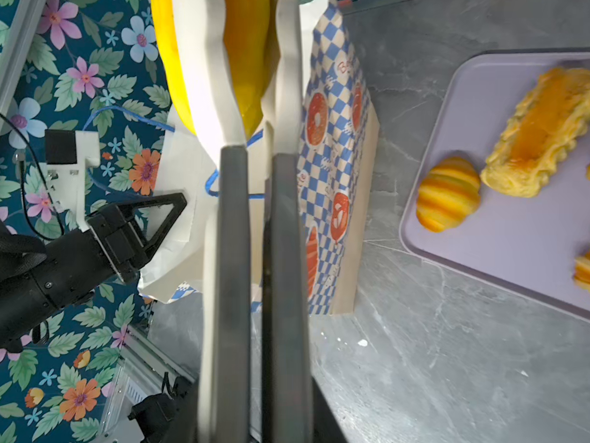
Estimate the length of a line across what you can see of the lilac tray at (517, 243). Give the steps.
Actual span ≈ 28.8 cm
Edges: (548, 52), (548, 304)
Span in the image = 304 − 52 = 252 px
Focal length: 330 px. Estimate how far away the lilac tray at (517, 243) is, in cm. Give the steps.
Distance = focal length × actual span / span in the image = 330 × 28.8 / 252 = 37.7 cm
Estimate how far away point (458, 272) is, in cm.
40.4
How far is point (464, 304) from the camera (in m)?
0.404
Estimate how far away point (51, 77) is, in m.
0.623
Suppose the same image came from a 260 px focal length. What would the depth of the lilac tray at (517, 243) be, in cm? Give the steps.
Distance = focal length × actual span / span in the image = 260 × 28.8 / 252 = 29.7 cm
